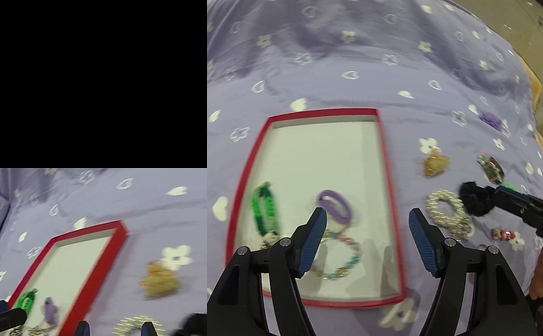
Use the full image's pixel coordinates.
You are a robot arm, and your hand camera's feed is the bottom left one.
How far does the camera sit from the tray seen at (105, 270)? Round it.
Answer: ~27 centimeters
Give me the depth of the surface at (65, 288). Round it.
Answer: ~31 centimeters
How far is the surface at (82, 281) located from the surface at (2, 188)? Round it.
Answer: ~71 centimeters
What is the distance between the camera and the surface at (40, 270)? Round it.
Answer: ~41 centimeters
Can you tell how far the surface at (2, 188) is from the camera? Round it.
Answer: ~74 centimeters
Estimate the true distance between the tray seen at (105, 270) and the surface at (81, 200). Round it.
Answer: ~29 centimeters
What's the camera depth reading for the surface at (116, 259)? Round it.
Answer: ~29 centimeters
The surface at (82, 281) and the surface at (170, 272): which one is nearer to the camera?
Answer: the surface at (170, 272)
